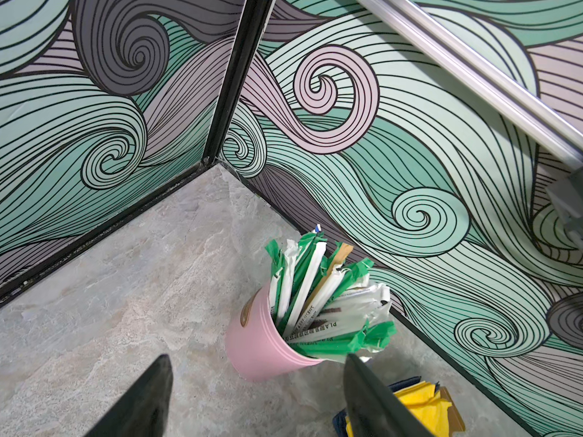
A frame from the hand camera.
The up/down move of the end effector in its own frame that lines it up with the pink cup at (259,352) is 0.181 m down.
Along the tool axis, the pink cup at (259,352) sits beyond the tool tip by 0.143 m.
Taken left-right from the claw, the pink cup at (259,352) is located 0.005 m right.
